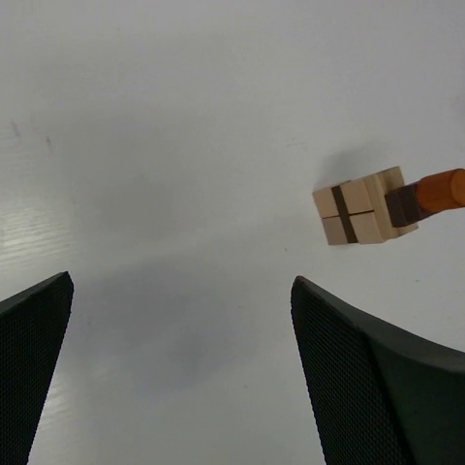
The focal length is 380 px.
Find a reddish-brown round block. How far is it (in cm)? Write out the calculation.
Pixel: (450, 189)
Endpoints: (442, 172), (450, 208)
Size in pixels = sqrt((450 - 442)^2 + (208 - 172)^2) = 37 px
Physical size ≈ 2.8 cm
Depth = focal length * physical size / size in pixels = 380 * 2.8 / 37 = 28.8 cm
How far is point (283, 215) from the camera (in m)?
0.396
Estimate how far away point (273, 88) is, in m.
0.402
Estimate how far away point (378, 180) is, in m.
0.327
